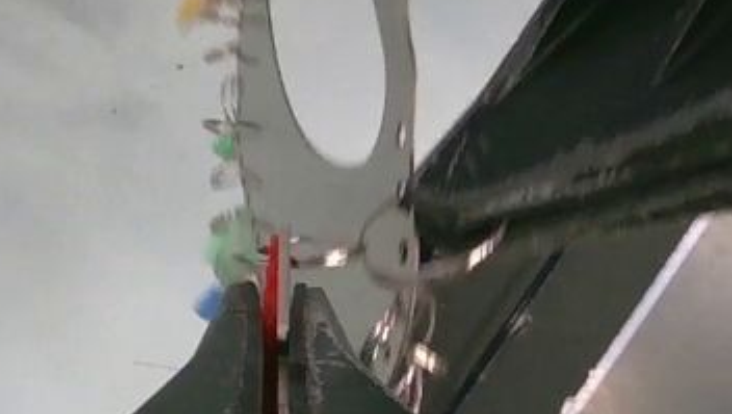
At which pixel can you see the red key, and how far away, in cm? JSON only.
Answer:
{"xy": [269, 406], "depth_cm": 9.4}

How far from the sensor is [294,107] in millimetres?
426

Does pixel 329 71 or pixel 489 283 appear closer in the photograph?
pixel 329 71

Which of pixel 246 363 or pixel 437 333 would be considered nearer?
pixel 246 363

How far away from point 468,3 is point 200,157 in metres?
0.152

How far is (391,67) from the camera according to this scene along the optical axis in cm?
43.8

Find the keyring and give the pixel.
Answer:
(317,194)

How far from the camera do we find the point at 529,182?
13.2 cm

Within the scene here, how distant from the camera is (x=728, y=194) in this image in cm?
13.1

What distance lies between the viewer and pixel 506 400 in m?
0.491

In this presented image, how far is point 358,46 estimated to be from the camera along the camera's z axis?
0.430 meters

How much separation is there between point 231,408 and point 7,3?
1.098ft

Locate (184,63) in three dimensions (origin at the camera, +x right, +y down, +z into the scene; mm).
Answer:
(-84, -66, 404)

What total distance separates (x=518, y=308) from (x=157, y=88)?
0.222 m

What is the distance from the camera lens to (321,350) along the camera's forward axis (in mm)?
110

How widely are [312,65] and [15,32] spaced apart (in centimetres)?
13.6

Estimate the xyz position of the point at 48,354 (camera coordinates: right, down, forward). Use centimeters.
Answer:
(-14.9, 6.9, 41.0)

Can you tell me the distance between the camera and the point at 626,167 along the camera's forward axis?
0.421ft

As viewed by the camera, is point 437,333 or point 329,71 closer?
point 329,71
